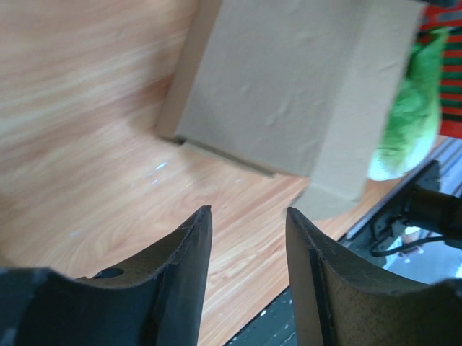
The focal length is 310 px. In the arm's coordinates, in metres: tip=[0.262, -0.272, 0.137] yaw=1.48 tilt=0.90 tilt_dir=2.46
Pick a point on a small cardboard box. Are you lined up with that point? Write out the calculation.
Small cardboard box: at (291, 65)
Where the gripper would land if lowered vertically: (156, 172)
Offset right in the image ≈ 0.059 m
Offset up in the image ≈ 0.079 m
Image right, in the arm's axes = (cos(yaw), sin(yaw)) = (cos(1.48), sin(1.48)) = (0.091, 0.996)
Image up, in the arm's axes = (-sin(yaw), cos(yaw)) = (-0.996, 0.091)
Move = offset right * image right + offset up * image up = 0.059 * (0.091, 0.996) + 0.079 * (-0.996, 0.091) = (-0.073, 0.066) m
New position = tip + move = (0.262, -0.272) + (-0.073, 0.066) = (0.189, -0.206) m
Distance to move = sqrt((-0.073)^2 + 0.066^2) = 0.098 m
Lined up (within 0.02 m)? 0.098 >= 0.02, so no
